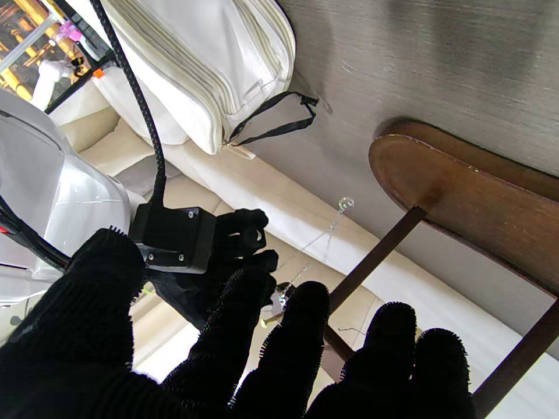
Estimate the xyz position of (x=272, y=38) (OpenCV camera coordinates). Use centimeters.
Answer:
(-0.7, -14.1, 27.0)

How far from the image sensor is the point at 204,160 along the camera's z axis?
68.6 cm

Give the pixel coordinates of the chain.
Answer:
(325,232)

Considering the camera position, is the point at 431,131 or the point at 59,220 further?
the point at 431,131

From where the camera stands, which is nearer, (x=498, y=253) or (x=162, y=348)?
(x=498, y=253)

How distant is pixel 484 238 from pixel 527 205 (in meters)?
0.08

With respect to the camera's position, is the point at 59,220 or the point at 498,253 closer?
the point at 59,220

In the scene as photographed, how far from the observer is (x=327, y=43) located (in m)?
0.26

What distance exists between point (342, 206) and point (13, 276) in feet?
1.51

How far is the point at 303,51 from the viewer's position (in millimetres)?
290

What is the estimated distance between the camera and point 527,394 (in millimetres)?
381

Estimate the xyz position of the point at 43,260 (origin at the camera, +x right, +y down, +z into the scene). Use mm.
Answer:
(-111, 24, 139)

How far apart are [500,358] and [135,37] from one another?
526 mm

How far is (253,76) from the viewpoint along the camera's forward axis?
0.28 m

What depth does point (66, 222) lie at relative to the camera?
17.2cm

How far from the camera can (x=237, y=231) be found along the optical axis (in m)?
0.30

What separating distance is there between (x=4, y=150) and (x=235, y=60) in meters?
0.19

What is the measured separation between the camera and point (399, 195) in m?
0.34
